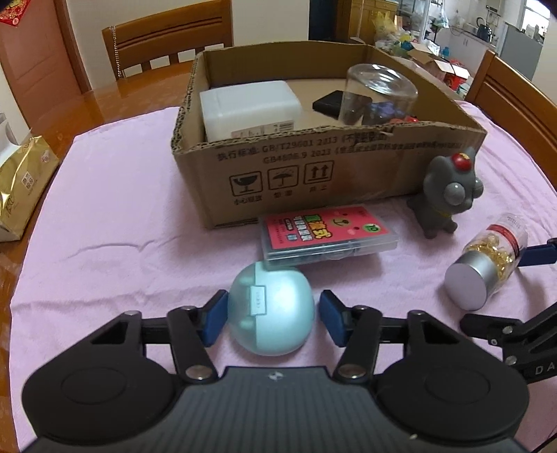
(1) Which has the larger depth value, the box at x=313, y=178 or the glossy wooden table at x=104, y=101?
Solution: The glossy wooden table
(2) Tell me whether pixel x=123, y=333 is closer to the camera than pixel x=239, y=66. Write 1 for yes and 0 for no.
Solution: 1
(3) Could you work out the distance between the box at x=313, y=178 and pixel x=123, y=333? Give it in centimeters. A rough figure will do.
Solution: 14 cm
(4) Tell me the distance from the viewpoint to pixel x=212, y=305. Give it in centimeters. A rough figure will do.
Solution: 12 cm
